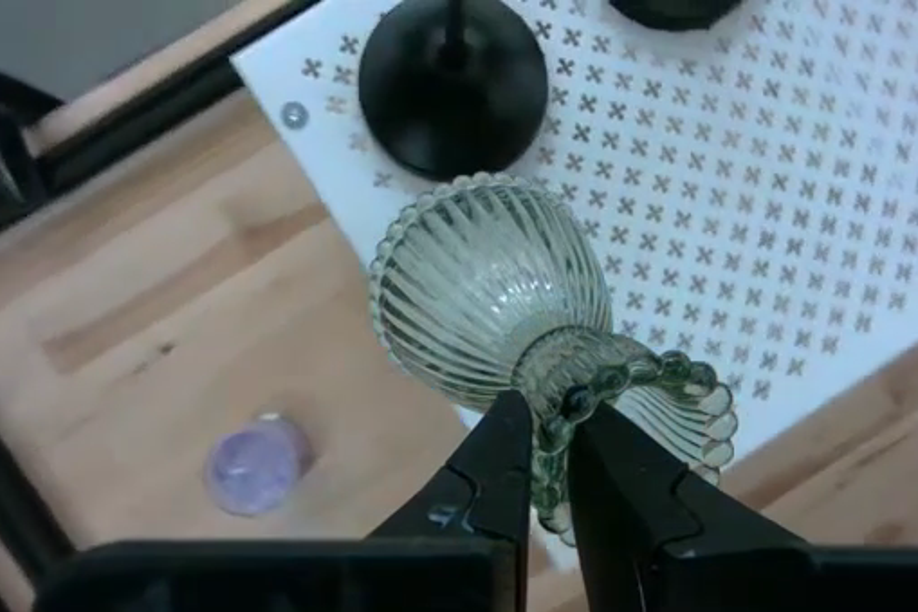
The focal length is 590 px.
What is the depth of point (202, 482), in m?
0.374
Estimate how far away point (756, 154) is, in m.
0.227
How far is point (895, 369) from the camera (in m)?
0.393
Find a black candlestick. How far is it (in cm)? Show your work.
Pixel: (455, 78)
Endpoints: (359, 90), (547, 90)
Span in pixels = 547 − 359 = 188 px
True span ≈ 6.9 cm
Depth = focal length × true span / span in pixels = 590 × 6.9 / 188 = 21.7 cm
